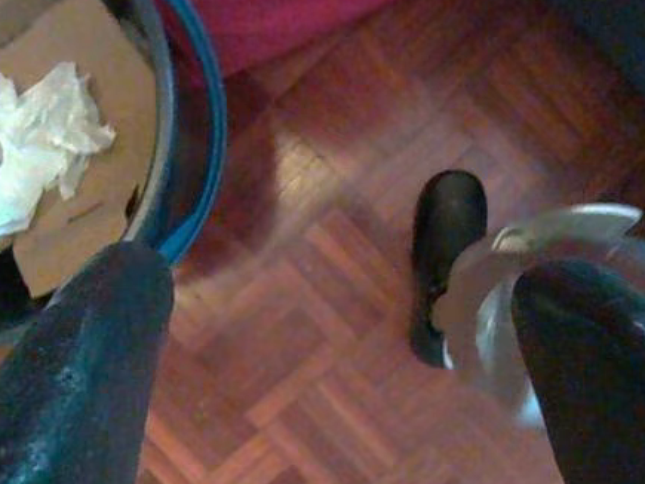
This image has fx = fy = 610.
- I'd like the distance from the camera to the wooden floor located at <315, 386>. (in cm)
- 64.1 cm
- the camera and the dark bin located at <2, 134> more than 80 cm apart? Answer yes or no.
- no
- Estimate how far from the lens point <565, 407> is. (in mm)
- 86 mm
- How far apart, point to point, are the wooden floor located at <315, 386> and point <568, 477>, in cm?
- 57.1 cm
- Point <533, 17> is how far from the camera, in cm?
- 60.7 cm
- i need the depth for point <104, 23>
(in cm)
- 45.3 cm
